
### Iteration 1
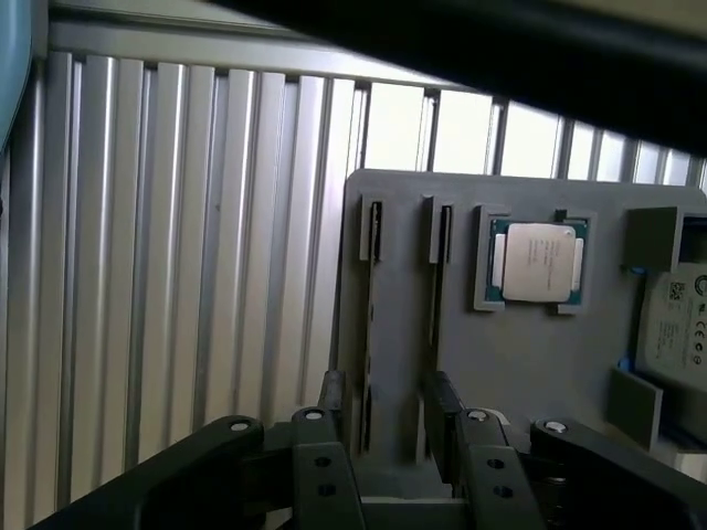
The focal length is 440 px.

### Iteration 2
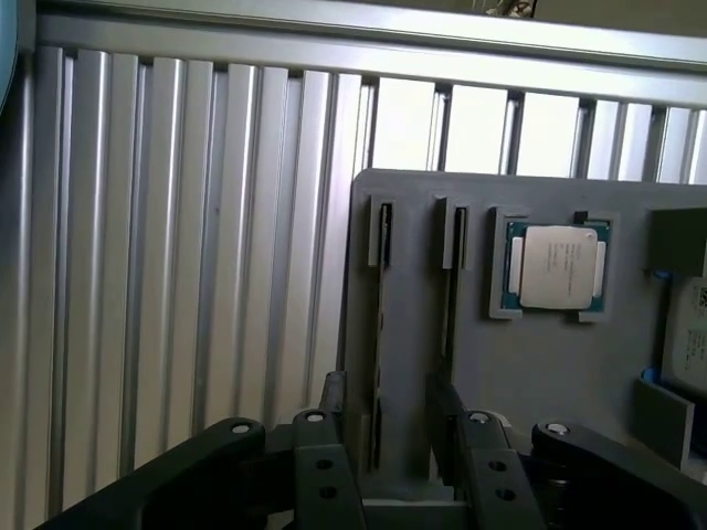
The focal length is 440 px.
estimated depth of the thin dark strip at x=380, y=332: 0.22 meters
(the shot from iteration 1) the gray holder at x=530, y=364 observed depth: 0.26 meters
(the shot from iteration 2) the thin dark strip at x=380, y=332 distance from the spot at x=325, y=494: 0.15 meters
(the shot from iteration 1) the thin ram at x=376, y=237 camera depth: 0.23 meters
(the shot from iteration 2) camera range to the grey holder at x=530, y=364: 0.24 meters
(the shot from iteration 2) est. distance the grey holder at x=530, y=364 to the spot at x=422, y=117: 0.15 meters
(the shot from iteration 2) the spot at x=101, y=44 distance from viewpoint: 0.23 meters
